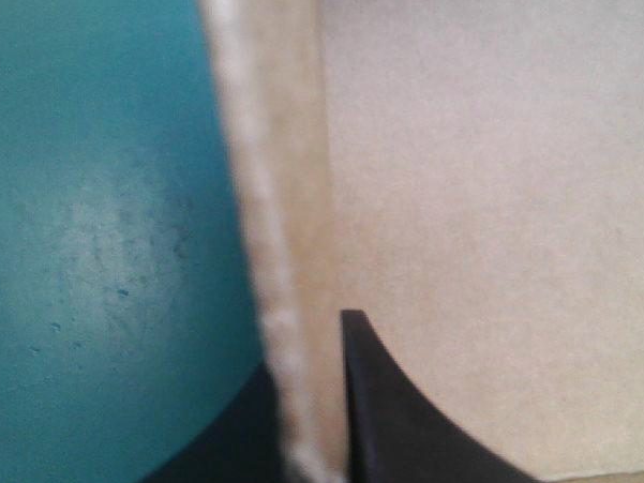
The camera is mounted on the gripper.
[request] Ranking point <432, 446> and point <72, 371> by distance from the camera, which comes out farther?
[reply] Point <72, 371>.
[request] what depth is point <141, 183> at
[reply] 19.1 cm.
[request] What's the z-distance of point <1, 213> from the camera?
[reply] 19.5 cm.
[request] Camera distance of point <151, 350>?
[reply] 20.5 cm.
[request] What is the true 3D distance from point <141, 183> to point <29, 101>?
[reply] 4.7 cm.
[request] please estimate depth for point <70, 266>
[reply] 19.9 cm.
